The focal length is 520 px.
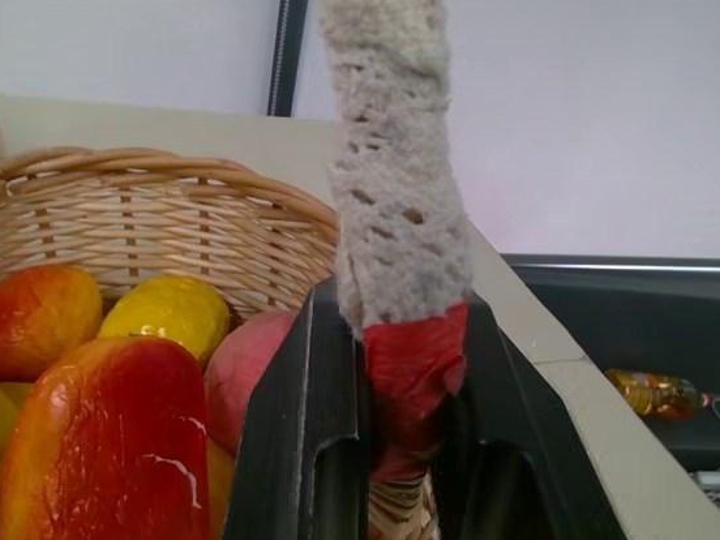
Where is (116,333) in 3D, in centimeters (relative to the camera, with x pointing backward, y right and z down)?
(-20.3, -9.9, 2.6)

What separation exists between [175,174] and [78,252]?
61 mm

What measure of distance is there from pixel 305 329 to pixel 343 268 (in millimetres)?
10

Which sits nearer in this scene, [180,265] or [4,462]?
[4,462]

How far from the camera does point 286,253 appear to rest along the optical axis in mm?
228

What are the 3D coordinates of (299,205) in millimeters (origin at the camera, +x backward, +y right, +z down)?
(-217, -26, -27)

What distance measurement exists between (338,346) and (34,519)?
3.72 inches

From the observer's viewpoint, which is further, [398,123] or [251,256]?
[251,256]

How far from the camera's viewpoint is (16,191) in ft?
0.681

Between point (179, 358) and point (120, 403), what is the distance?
0.98 inches

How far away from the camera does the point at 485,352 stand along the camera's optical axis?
68 millimetres

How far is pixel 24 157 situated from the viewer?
20.3cm

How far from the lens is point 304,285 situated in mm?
225

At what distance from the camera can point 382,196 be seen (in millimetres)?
61

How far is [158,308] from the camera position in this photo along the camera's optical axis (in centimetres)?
20.9

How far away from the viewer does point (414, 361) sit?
0.062 meters

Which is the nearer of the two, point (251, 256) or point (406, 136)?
point (406, 136)

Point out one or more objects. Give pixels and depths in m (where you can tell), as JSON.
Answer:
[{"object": "yellow lemon", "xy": [171, 317], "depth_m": 0.208}, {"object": "small bottle", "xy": [652, 393]}, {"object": "red-to-yellow mango", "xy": [106, 461], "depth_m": 0.117}]
